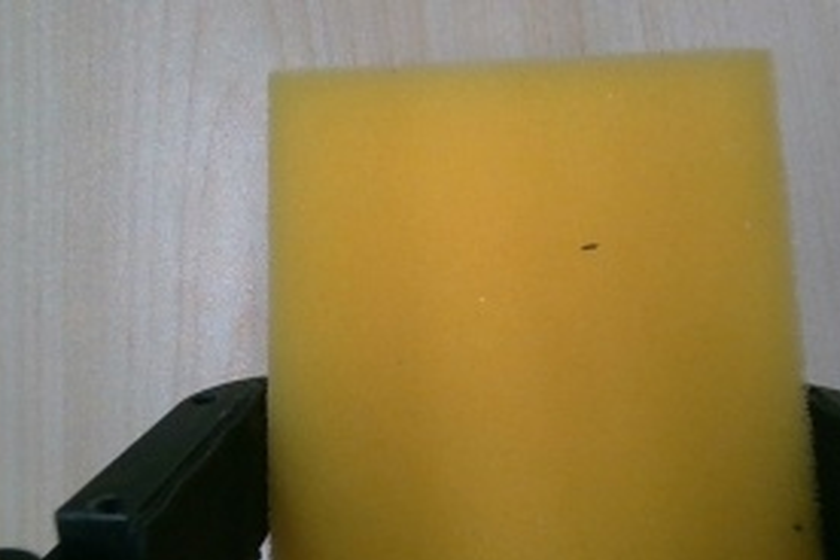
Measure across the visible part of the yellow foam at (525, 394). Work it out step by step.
Physical size ≈ 6.0 cm
Endpoints: (273, 398), (802, 390)
Size in pixels = √((802 − 273)² + (398 − 390)²) = 529 px
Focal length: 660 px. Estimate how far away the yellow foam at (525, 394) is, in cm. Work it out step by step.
Depth = focal length × physical size ÷ size in pixels = 660 × 6.0 ÷ 529 = 7.5 cm
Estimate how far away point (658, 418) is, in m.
0.073
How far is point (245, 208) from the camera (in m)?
0.127
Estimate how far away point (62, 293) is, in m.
0.127
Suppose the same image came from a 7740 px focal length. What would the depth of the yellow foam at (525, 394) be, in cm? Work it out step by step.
Depth = focal length × physical size ÷ size in pixels = 7740 × 6.0 ÷ 529 = 87.8 cm
